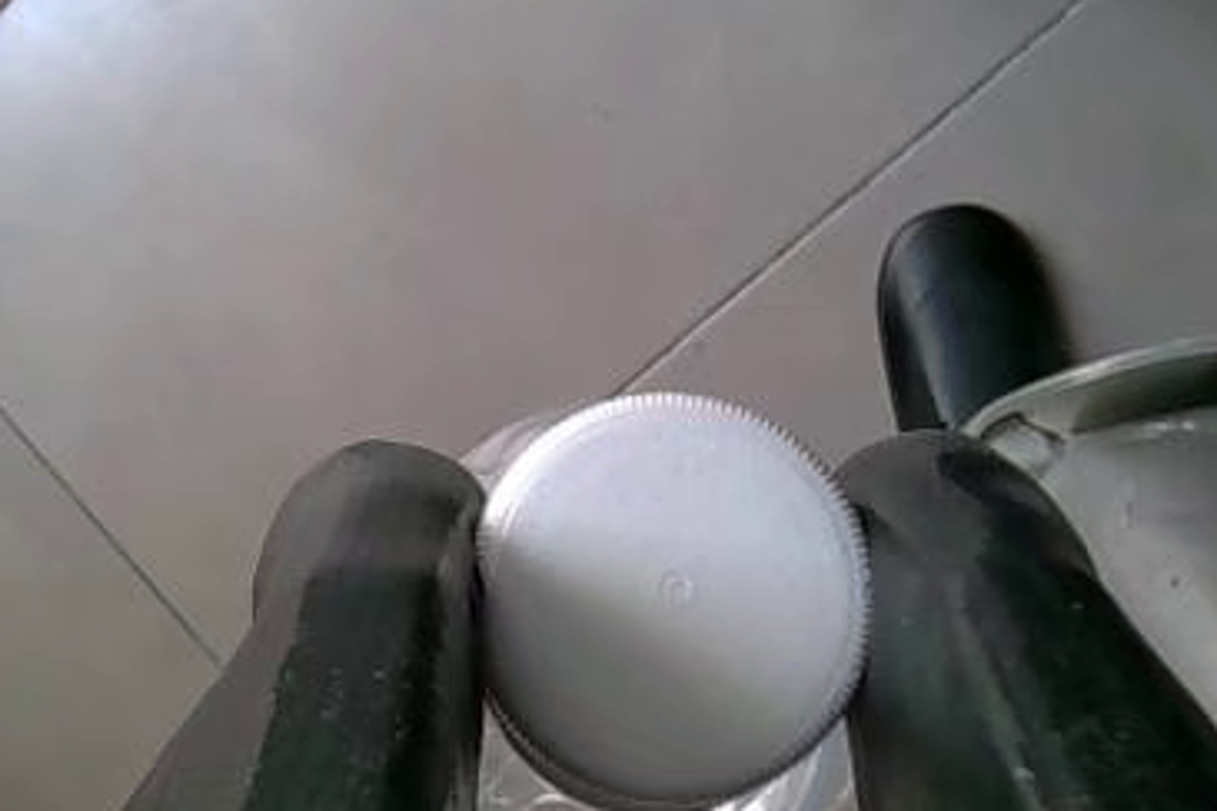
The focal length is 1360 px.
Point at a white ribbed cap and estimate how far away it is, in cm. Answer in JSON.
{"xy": [670, 550], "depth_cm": 8.7}
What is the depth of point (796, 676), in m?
0.085
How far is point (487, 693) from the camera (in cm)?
8.7
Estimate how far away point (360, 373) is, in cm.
64.4
